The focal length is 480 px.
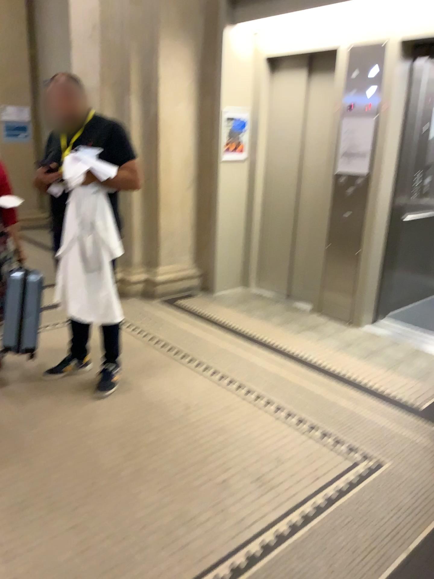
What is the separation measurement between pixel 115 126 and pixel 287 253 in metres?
2.47

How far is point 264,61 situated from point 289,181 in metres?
1.09

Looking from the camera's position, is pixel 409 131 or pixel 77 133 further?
pixel 409 131

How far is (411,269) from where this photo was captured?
14.3 ft

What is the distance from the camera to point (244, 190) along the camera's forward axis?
185 inches

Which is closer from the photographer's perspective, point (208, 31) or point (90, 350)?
point (90, 350)

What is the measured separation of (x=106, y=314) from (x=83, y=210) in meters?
0.59

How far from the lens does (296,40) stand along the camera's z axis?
4031 mm

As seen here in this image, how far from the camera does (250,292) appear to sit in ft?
16.2

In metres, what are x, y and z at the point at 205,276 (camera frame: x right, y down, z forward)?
(-0.12, -0.12, 4.90)

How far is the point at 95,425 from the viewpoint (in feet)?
8.46

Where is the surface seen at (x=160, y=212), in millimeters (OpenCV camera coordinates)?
(-536, -701, 4500)

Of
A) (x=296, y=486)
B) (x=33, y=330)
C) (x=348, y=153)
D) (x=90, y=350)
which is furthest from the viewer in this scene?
(x=348, y=153)

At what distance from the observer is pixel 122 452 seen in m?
2.37

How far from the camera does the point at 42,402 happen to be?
9.08 ft

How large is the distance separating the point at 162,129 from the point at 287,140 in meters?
1.14

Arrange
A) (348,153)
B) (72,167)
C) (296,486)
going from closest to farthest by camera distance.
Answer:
(296,486), (72,167), (348,153)

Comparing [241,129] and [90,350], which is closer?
[90,350]

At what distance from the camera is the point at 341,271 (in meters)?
4.08

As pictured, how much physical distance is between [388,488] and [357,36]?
3.16 m

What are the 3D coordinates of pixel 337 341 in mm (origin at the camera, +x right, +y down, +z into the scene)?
(941, 425, 3818)

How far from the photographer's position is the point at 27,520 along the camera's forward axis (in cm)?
193

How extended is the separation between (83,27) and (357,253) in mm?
3061
